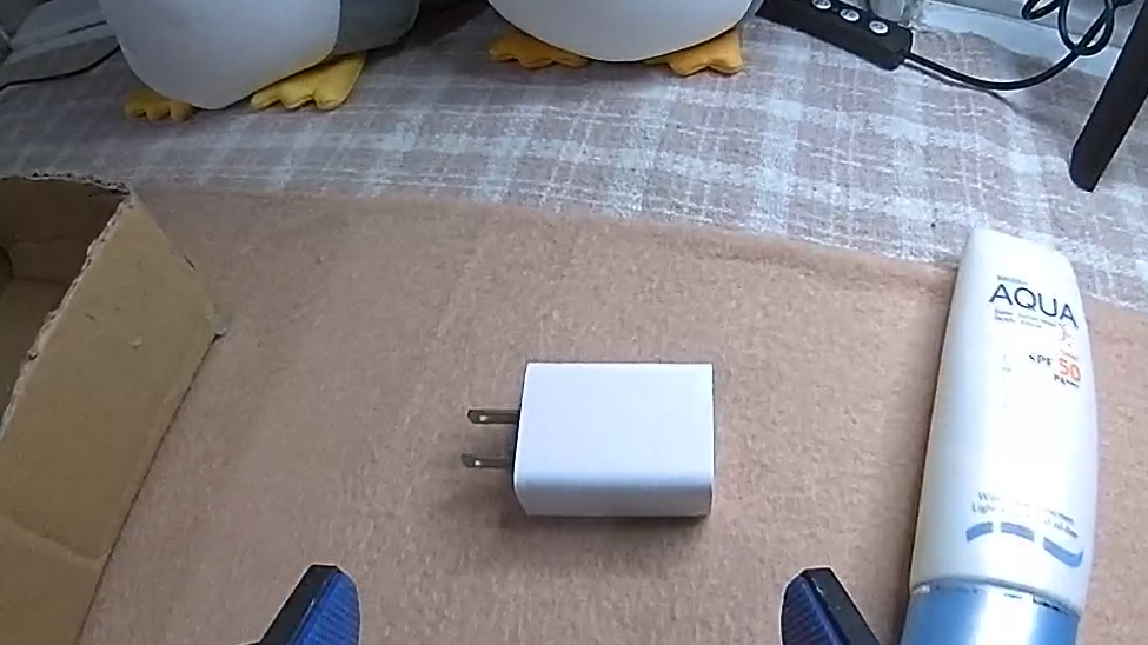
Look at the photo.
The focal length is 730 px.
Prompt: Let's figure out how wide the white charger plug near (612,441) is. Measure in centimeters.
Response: approx. 4.8 cm

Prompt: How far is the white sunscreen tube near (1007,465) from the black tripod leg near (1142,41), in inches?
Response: approx. 6.8 in

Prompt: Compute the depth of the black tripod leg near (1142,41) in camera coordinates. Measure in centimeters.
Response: approx. 17.3 cm

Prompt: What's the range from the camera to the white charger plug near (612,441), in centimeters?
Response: approx. 16.9 cm

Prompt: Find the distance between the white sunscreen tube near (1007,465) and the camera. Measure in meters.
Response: approx. 0.144 m

